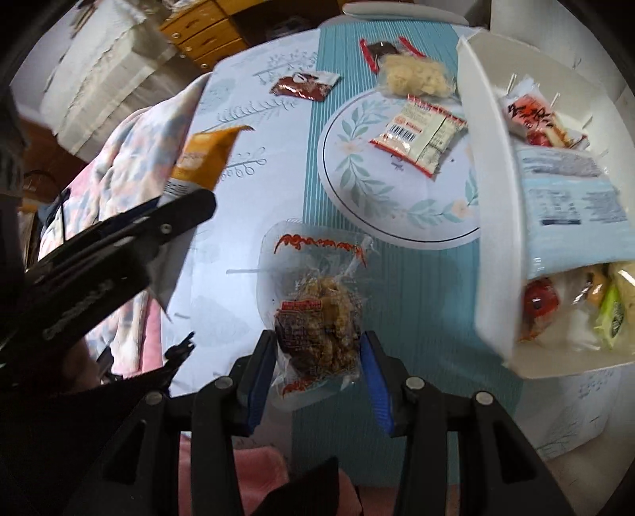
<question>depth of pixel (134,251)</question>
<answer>around 2.6 in</answer>
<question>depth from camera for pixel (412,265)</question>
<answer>around 7.9 in</answer>
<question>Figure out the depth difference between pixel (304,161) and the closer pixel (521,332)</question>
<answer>around 5.7 in</answer>
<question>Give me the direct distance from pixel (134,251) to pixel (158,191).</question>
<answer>around 21.4 in</answer>
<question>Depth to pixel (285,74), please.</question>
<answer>around 10.3 in</answer>
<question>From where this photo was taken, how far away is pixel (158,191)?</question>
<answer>around 18.2 in</answer>
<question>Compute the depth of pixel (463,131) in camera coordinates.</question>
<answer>around 7.5 in</answer>
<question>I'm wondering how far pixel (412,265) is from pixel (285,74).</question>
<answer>around 12.4 in</answer>
